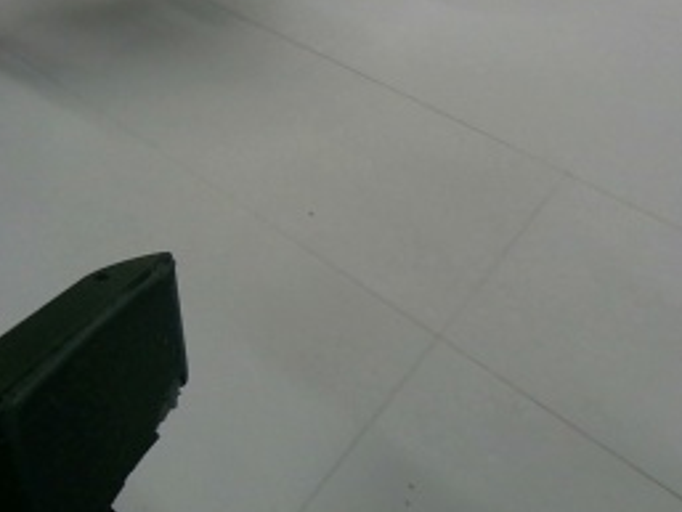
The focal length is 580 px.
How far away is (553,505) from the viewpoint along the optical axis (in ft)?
0.56

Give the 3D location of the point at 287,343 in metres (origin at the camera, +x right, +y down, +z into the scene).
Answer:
(-0.019, 0.032, 0.215)

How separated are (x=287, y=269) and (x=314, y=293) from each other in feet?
0.05

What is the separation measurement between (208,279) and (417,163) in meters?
0.10

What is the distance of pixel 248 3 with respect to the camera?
33.3 centimetres

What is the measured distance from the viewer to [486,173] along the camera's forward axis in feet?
0.79

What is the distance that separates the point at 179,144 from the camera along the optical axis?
0.28 metres

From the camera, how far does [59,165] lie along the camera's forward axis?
28.4 cm

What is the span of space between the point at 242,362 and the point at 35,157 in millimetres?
156

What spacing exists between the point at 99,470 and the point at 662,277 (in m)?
0.20

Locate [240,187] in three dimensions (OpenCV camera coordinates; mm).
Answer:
(-43, -30, 259)

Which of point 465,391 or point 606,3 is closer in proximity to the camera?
point 465,391

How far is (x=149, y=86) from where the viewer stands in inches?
12.04

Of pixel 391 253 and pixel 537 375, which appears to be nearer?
pixel 537 375

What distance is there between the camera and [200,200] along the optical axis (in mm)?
259

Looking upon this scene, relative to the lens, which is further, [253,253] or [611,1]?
[611,1]

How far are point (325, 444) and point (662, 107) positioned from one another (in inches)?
8.09

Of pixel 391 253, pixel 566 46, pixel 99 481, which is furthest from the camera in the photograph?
pixel 566 46

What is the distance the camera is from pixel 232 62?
0.31 m

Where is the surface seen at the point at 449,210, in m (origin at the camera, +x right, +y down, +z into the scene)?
(0.045, -0.019, 0.235)

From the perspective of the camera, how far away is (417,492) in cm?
18.0

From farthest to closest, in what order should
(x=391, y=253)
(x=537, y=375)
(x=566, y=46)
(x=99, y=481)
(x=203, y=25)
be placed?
1. (x=203, y=25)
2. (x=566, y=46)
3. (x=391, y=253)
4. (x=537, y=375)
5. (x=99, y=481)

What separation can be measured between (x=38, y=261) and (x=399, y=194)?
0.15m
